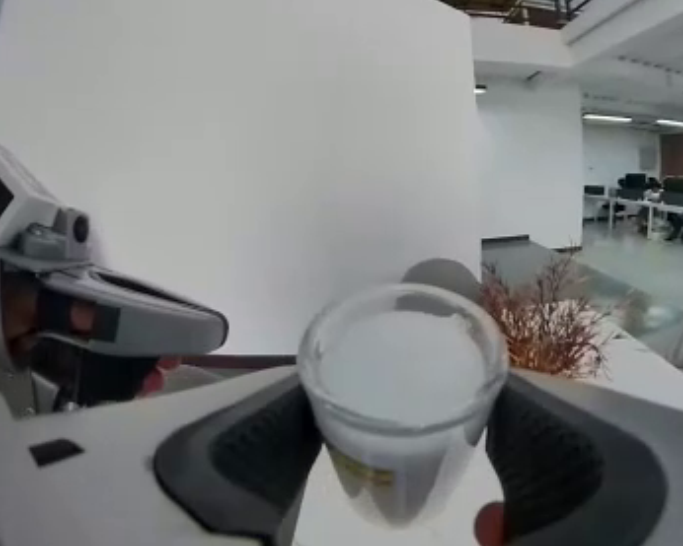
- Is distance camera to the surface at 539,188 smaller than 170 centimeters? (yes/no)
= no
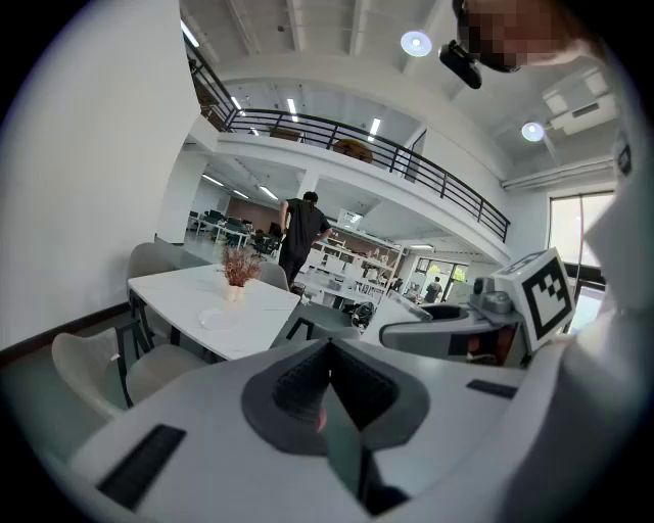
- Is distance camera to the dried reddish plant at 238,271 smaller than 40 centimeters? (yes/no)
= no
